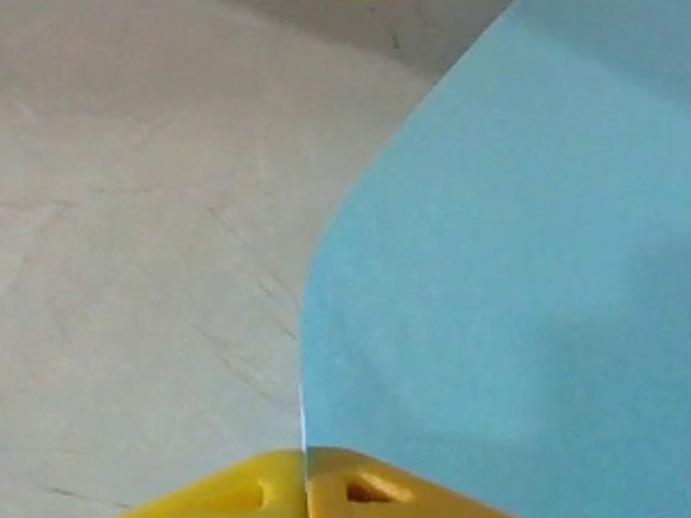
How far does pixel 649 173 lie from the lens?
0.17 metres

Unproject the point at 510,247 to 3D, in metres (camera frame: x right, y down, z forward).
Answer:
(0.030, -0.002, 0.166)

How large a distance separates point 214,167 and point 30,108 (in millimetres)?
37

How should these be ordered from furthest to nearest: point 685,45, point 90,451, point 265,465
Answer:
point 685,45, point 90,451, point 265,465

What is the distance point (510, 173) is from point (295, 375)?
0.188 feet

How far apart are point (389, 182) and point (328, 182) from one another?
1.2cm

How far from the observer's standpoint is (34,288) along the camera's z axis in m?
0.15

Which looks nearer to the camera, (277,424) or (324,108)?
(277,424)

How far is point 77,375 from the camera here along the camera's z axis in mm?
147

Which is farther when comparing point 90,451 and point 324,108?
point 324,108

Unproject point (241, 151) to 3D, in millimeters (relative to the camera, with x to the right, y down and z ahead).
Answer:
(-20, -20, 165)

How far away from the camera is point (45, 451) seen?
142mm

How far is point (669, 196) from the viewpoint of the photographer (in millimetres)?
173

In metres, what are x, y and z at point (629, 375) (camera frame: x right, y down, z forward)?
(0.050, 0.020, 0.160)

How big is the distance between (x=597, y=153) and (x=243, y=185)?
70mm

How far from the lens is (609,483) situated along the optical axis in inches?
6.02

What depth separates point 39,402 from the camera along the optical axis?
145 mm

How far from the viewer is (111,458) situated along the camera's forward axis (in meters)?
0.14

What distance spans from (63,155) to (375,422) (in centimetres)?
7.4

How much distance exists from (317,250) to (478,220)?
31 mm

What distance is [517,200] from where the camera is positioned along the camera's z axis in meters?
0.17

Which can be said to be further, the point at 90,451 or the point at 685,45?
the point at 685,45

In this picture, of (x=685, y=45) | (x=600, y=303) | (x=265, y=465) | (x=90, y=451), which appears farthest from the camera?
(x=685, y=45)
